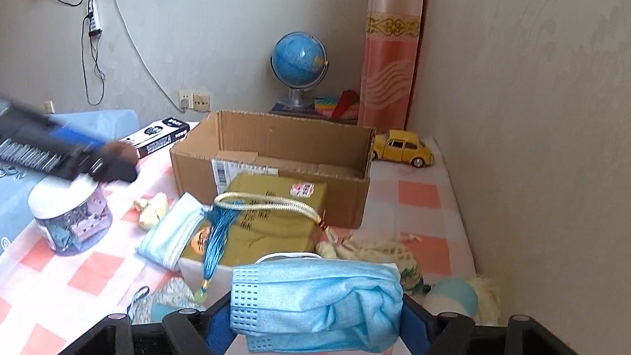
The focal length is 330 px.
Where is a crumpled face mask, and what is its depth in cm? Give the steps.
Position in the image: (319, 307)
Opposite edges: (230, 305), (402, 305)
Apparent span = 402 - 230 = 172 px
Physical span ~ 6.2 cm
Distance = focal length * physical span / apparent span = 330 * 6.2 / 172 = 11.9 cm
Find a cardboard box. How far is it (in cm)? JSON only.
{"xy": [270, 153], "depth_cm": 46.5}
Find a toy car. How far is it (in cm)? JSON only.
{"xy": [404, 147], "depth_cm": 47.9}
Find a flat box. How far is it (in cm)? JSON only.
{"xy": [270, 219], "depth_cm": 27.0}
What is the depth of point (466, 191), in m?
0.395
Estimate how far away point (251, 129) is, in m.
0.451
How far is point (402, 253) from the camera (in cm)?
29.7
